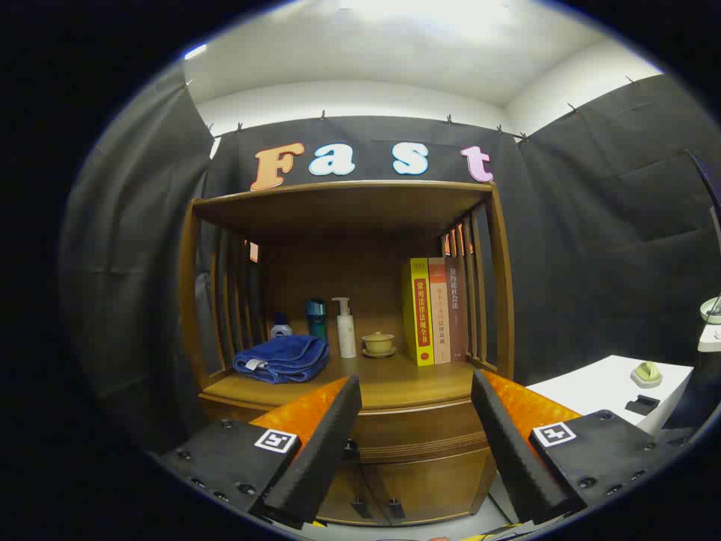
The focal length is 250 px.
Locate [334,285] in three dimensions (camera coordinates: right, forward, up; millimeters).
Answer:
(-84, 786, -53)

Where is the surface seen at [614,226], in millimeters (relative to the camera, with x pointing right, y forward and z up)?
(1153, 662, 268)

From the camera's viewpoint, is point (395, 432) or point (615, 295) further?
point (615, 295)

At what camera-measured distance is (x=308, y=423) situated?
0.255 ft

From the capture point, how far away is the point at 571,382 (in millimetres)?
394

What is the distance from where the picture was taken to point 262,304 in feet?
2.468

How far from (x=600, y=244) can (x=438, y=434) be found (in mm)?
1208

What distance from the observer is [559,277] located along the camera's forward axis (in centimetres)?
99.7

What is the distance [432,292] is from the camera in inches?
21.89

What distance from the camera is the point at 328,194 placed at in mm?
449

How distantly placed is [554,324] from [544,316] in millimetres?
98

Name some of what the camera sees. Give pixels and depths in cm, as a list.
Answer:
- cabinet [411, 429]: 31.8 cm

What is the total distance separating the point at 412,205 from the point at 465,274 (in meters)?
0.232

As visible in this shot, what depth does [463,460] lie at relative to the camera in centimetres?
28.8

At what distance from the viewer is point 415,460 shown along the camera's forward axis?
11.88 inches

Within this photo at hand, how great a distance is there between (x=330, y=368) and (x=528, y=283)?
1009 millimetres

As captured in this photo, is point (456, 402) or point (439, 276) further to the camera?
point (439, 276)
